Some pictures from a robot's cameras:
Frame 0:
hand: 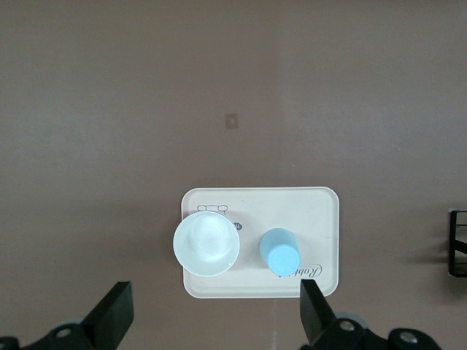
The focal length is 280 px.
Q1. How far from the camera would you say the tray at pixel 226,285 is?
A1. roughly 566 millimetres

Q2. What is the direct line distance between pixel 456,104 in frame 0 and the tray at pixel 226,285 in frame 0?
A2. roughly 570 millimetres

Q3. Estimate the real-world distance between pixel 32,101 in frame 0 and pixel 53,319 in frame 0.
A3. roughly 444 millimetres

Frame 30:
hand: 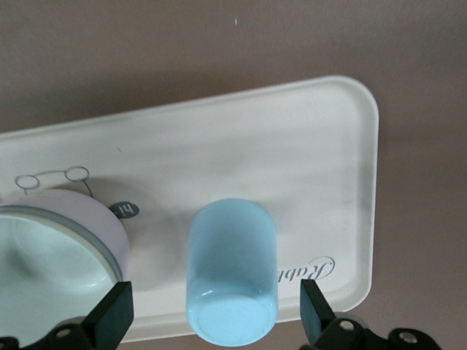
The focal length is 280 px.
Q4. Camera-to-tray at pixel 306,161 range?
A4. roughly 215 millimetres

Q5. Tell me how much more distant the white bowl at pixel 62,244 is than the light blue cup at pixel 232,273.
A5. roughly 61 millimetres

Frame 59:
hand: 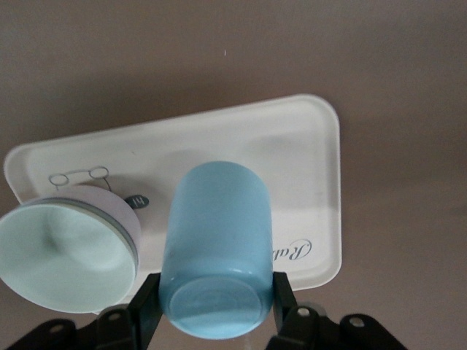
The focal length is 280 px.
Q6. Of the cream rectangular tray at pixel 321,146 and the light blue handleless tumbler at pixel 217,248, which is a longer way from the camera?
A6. the cream rectangular tray

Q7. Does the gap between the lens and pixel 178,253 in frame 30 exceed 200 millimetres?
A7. yes

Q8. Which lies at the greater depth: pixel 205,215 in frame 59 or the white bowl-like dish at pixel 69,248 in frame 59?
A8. the white bowl-like dish at pixel 69,248 in frame 59

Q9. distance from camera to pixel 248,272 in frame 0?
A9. roughly 564 millimetres

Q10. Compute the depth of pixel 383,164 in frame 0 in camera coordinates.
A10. roughly 549 millimetres

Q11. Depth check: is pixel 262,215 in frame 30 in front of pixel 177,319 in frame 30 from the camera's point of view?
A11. yes

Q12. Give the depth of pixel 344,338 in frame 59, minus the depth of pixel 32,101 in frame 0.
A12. -452 millimetres

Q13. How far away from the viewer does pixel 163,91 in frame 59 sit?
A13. roughly 238 millimetres

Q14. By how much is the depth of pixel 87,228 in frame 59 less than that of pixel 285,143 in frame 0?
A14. 274 millimetres

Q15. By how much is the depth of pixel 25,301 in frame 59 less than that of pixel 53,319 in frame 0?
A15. 236 millimetres

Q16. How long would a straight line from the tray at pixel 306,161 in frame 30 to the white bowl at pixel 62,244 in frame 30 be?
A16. roughly 204 millimetres

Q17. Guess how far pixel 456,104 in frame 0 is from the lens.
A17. roughly 540 millimetres

